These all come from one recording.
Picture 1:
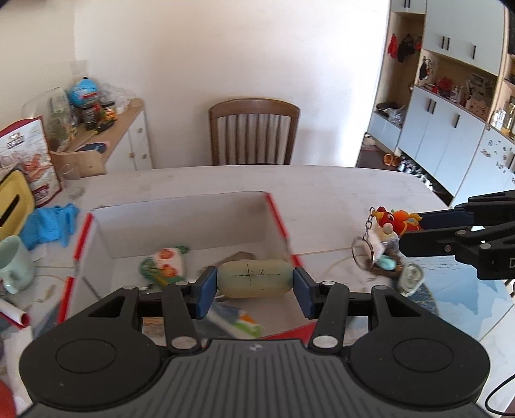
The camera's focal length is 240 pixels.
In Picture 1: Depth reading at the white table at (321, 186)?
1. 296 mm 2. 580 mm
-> 2
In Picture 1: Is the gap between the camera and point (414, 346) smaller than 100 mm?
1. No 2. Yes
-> 2
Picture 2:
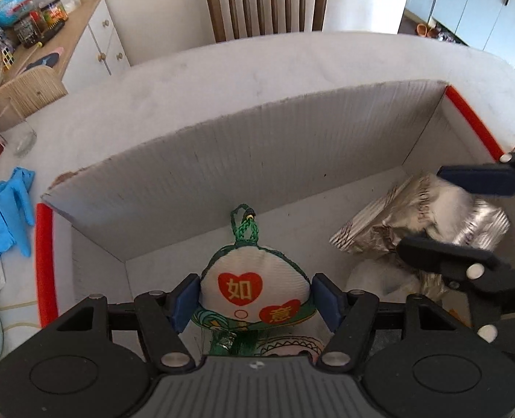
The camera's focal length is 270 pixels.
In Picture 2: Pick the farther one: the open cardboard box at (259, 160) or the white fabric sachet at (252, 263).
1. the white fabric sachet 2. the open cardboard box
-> 2
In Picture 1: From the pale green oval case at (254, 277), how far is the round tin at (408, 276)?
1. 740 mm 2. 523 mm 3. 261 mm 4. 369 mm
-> 4
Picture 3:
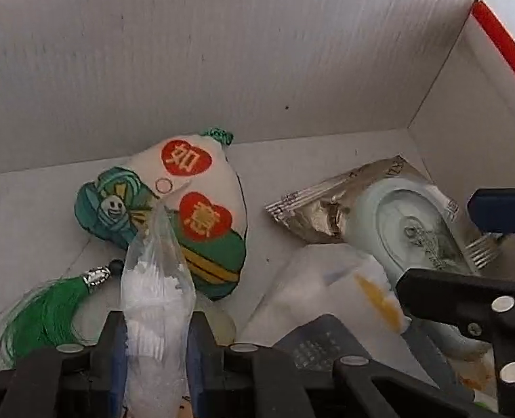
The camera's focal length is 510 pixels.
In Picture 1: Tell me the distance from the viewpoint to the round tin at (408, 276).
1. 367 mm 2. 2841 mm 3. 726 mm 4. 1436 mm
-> 1
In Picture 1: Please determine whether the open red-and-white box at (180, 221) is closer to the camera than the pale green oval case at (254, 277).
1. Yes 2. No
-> 2
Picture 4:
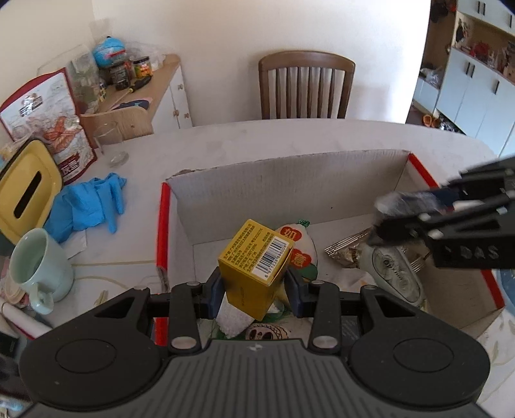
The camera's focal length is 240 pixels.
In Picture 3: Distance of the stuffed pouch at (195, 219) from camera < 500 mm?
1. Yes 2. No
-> 1
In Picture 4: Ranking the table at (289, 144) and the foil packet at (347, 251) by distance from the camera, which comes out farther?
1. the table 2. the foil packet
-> 1
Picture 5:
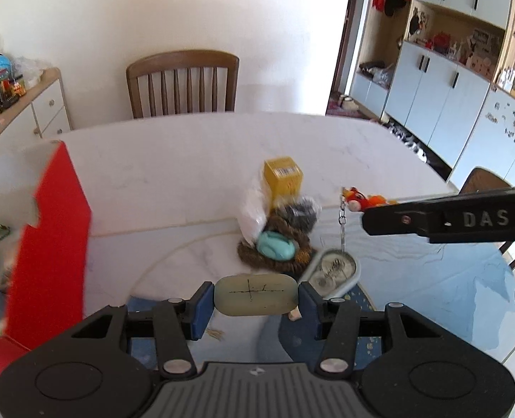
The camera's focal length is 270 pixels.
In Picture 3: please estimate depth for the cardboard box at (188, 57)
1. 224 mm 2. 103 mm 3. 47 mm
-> 1
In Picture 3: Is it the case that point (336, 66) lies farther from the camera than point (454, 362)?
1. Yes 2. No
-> 1
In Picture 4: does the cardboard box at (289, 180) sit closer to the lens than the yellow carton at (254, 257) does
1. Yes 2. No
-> 2
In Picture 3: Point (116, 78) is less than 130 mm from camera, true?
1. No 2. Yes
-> 1
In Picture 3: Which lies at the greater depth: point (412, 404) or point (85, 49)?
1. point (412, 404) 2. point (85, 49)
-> 2
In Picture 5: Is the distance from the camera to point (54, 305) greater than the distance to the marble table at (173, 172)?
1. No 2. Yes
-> 1
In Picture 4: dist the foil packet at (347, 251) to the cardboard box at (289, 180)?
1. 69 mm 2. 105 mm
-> 2
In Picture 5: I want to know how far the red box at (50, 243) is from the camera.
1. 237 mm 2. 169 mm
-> 2
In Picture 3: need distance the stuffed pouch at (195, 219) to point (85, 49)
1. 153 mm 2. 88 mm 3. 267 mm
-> 2
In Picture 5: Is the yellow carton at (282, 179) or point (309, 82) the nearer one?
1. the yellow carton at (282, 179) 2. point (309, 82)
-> 1
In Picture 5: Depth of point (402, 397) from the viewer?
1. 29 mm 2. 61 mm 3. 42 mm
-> 3
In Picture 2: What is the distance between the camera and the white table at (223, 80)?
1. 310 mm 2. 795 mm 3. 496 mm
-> 1
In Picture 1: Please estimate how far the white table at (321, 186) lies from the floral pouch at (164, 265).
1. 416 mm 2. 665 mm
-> 1
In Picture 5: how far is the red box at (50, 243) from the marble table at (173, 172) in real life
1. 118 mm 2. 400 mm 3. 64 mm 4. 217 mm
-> 4
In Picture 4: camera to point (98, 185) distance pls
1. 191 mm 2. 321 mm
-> 2
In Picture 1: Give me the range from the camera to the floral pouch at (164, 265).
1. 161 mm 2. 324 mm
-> 2
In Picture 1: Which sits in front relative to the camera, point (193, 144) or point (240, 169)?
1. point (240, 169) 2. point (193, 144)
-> 1
